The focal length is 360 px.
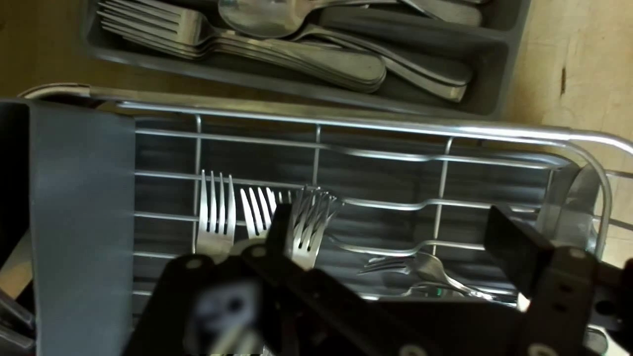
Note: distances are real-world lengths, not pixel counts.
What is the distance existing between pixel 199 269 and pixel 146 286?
207 millimetres

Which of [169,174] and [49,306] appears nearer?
[49,306]

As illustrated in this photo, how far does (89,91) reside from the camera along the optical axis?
0.634 ft

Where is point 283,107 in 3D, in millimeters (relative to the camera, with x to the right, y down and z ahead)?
(-19, -37, 188)

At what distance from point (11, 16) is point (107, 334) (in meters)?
0.27

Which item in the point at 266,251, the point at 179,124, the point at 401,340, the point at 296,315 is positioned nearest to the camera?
the point at 401,340

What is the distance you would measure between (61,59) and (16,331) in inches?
8.91

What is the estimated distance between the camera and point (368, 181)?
0.905 feet

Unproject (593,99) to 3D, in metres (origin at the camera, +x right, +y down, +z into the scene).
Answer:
(0.215, -0.063, 0.285)

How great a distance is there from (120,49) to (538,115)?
33.4cm

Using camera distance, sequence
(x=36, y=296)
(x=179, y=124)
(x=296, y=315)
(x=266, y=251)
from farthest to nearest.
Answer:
(x=179, y=124)
(x=36, y=296)
(x=266, y=251)
(x=296, y=315)

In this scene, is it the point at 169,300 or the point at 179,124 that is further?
the point at 179,124

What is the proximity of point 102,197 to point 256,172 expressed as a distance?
0.330ft

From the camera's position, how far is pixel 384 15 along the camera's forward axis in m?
0.27

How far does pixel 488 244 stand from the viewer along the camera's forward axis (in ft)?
0.52

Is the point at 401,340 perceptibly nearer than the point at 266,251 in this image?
Yes

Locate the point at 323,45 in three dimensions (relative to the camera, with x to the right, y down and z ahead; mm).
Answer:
(3, -105, 283)

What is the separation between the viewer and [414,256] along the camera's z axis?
0.25 meters

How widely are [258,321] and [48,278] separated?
0.404ft

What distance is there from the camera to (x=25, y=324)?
0.17m

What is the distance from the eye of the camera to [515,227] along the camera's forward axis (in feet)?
0.45

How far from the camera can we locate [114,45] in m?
0.28

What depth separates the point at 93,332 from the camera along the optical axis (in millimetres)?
219
